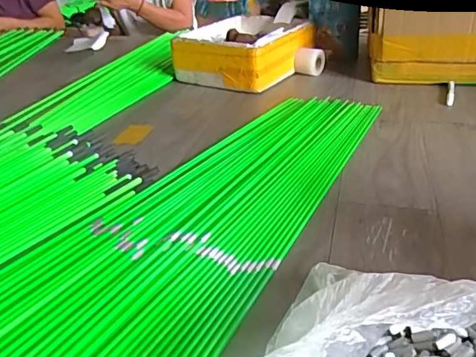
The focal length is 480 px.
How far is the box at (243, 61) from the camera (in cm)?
115.5
